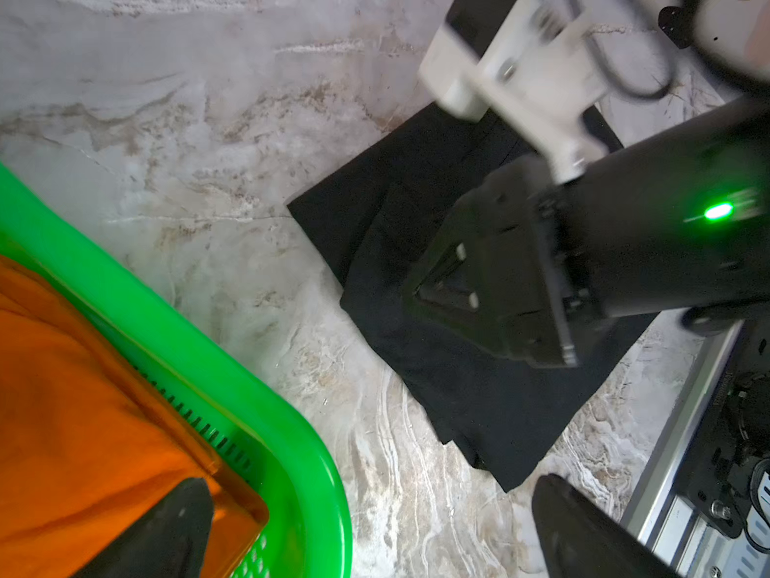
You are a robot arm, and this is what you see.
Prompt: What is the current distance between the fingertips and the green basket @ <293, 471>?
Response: 7.3 cm.

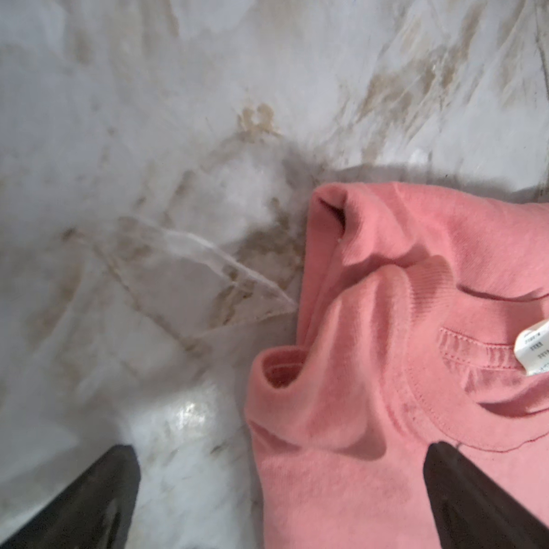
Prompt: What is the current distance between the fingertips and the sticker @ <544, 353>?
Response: 14.6 cm.

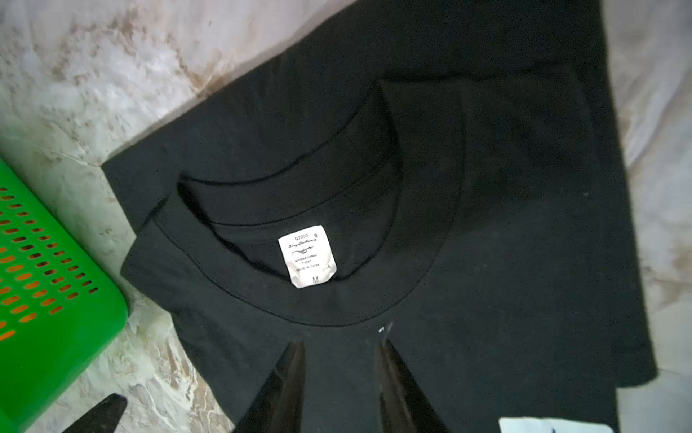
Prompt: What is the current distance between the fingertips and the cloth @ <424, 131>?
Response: 9.2 cm.

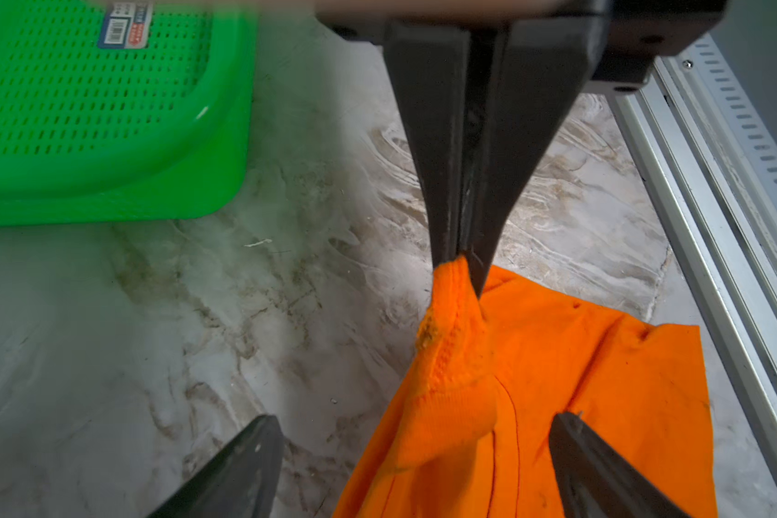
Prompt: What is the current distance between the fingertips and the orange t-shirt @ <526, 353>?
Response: 11.5 cm.

